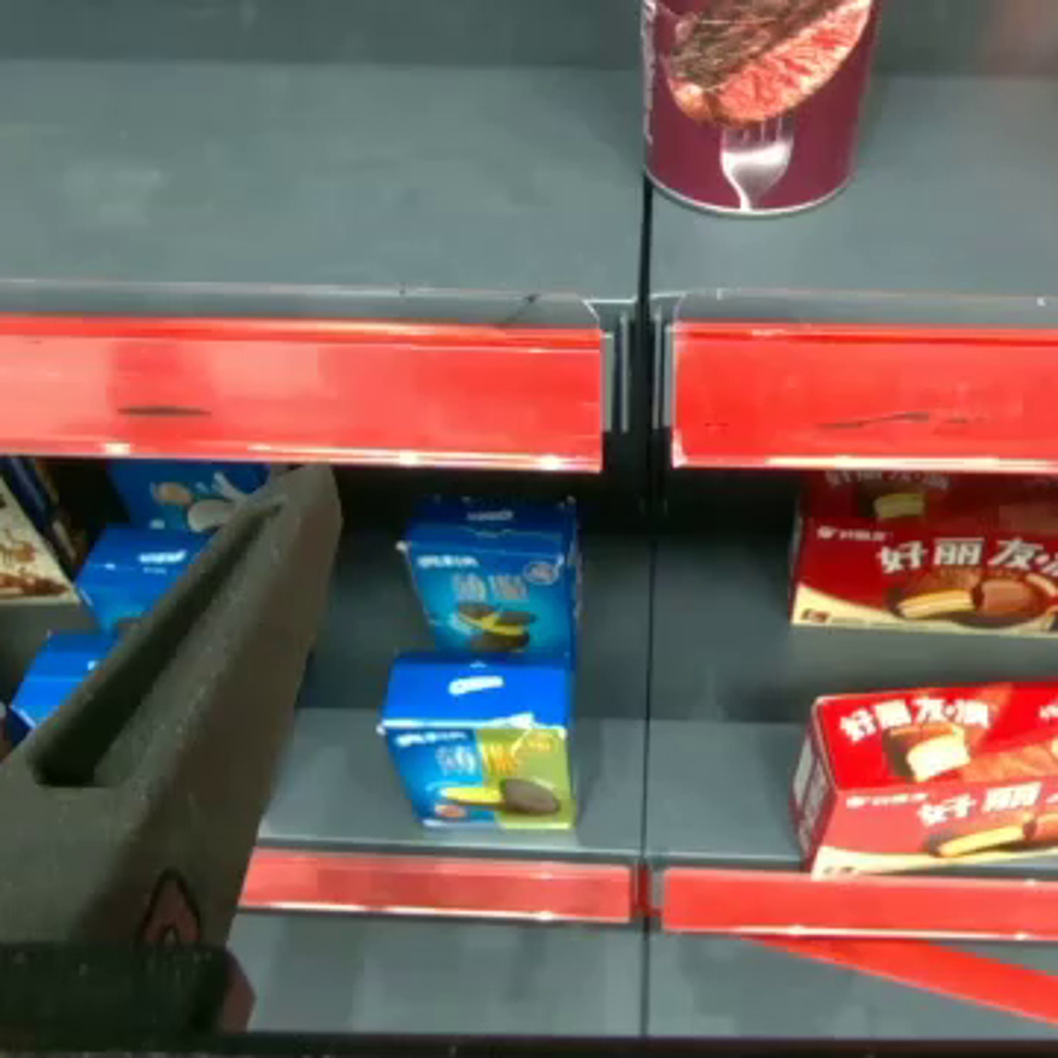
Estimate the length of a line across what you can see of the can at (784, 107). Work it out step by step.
Real size ≈ 6.1 cm
Edge pixels: (648, 107), (859, 107)
Size in pixels = 859 - 648 = 211 px
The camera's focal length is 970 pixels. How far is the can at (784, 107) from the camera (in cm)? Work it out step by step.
Depth = focal length × real size / size in pixels = 970 × 6.1 / 211 = 28.0 cm
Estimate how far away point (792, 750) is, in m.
0.61
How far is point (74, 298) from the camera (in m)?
0.27
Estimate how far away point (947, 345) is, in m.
0.26
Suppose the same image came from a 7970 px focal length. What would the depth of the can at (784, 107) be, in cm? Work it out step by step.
Depth = focal length × real size / size in pixels = 7970 × 6.1 / 211 = 230.4 cm
